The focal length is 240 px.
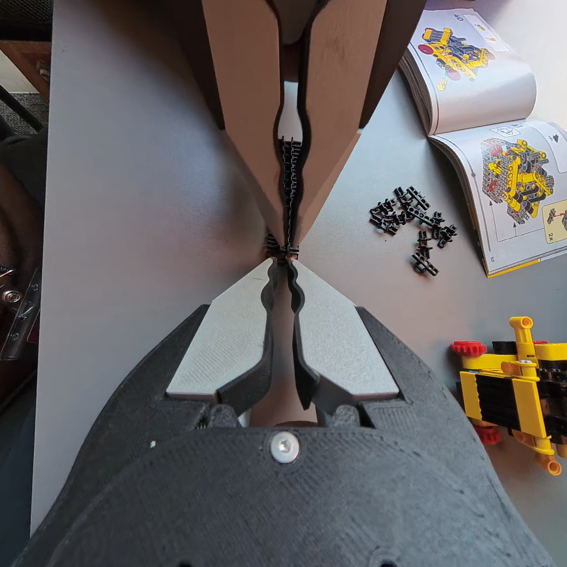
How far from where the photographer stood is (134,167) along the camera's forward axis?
15.4 cm

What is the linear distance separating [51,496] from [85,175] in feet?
0.575

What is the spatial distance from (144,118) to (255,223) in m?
0.104

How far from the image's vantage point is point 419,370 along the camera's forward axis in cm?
7.1

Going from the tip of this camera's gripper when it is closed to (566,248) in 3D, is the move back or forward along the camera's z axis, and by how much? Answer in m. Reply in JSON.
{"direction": "forward", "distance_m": 0.033}

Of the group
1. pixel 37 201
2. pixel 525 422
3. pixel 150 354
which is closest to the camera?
pixel 150 354

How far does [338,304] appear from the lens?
97 millimetres

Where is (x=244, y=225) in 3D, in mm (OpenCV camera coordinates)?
(-26, -38, 157)

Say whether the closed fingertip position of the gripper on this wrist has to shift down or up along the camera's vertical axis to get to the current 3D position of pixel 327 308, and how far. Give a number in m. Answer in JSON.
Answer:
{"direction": "down", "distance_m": 0.024}

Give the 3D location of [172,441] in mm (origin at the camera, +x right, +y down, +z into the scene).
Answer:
(-23, 34, 50)

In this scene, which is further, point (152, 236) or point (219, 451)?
point (152, 236)

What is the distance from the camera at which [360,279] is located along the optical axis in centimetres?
16.1

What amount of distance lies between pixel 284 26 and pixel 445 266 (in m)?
0.167

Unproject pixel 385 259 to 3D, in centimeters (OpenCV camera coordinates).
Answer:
(7.1, -1.7, 16.6)

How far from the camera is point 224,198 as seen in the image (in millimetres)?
158

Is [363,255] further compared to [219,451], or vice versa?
[363,255]

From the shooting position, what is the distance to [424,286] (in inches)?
6.53

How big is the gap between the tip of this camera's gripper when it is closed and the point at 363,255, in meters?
0.057

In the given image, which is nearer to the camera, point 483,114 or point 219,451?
point 219,451

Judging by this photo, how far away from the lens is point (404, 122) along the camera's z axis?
0.622ft

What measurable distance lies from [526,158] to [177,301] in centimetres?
26.7

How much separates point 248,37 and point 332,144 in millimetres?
47

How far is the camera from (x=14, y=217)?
0.217 m

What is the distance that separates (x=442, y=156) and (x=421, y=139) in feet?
0.071

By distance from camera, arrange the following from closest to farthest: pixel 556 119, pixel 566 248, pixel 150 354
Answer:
1. pixel 150 354
2. pixel 566 248
3. pixel 556 119

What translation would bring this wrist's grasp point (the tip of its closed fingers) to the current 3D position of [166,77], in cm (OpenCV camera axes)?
(-8.2, -13.2, 1.6)

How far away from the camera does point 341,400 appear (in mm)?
65
